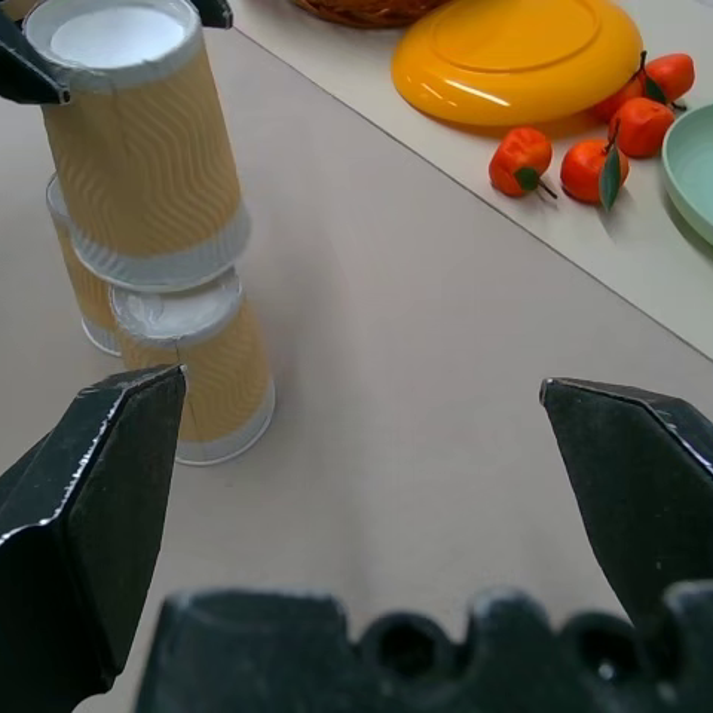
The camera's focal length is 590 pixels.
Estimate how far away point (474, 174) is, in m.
0.41
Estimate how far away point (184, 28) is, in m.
0.18
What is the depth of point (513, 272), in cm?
35.5
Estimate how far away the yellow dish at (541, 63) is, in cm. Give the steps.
Actual size ≈ 18.6 cm
Edges: (392, 63), (637, 63)
Size in the image = 637 - 392 = 245 px
Distance from the camera = focal length × actual size / size in the image = 590 × 18.6 / 245 = 44.8 cm
